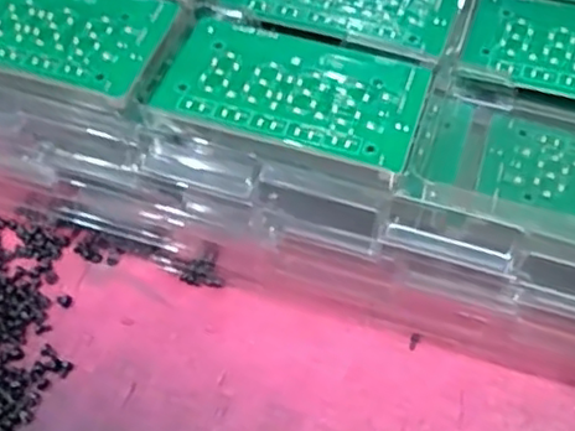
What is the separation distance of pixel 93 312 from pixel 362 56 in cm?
16.0

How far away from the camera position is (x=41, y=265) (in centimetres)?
34.5

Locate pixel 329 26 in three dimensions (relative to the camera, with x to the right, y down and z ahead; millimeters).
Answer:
(19, -85, 338)

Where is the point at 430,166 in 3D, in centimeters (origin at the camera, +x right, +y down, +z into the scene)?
(5.7, -2.0, 30.0)

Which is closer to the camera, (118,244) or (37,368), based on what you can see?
(37,368)

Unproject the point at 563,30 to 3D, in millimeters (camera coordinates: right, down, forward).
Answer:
(127, -85, 339)

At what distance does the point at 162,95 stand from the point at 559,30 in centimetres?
18.2

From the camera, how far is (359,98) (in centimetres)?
30.9

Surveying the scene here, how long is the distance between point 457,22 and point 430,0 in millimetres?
18

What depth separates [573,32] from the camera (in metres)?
0.339

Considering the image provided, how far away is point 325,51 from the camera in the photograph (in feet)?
1.071

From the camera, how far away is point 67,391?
1.029ft

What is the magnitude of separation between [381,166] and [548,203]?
0.069 metres

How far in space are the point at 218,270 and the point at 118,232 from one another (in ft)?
0.161

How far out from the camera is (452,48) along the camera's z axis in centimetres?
33.4

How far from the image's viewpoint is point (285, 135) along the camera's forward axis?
0.982 feet

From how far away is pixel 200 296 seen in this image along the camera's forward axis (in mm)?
341

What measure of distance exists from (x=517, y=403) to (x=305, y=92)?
15.2cm

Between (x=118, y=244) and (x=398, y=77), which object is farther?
(x=118, y=244)

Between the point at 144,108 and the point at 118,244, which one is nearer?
the point at 144,108

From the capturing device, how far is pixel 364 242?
0.298 metres
